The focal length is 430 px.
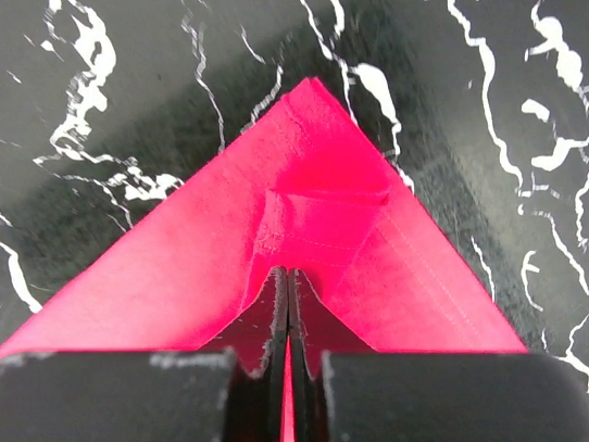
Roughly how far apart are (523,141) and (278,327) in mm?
139

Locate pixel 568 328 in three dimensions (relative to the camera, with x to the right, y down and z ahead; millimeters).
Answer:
(122, 48, 188)

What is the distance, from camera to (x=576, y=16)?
0.541 ft

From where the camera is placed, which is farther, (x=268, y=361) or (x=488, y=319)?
(x=488, y=319)

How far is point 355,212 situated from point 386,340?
0.060m

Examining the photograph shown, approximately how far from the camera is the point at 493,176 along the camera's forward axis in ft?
0.589

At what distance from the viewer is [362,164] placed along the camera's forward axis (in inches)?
6.49

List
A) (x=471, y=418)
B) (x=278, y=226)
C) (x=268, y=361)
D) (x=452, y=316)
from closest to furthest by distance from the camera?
(x=471, y=418) < (x=268, y=361) < (x=278, y=226) < (x=452, y=316)

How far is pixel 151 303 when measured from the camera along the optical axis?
184 mm

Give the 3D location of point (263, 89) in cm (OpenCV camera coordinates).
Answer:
(-1.3, -5.6, 18.3)

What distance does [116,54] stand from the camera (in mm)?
187

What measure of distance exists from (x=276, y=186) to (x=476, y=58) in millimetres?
96

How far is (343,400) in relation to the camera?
0.106 feet

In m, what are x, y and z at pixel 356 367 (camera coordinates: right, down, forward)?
(0.005, 0.012, 0.034)

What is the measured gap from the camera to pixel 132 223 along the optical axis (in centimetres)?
20.1

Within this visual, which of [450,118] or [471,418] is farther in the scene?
[450,118]

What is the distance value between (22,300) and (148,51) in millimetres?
141

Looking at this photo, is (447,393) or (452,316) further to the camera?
(452,316)

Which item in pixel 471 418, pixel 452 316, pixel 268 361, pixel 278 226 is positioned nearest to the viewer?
pixel 471 418

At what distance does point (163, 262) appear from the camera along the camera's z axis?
18.0 centimetres

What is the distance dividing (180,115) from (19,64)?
80 millimetres

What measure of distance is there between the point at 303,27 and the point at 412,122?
0.197ft

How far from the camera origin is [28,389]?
33 mm
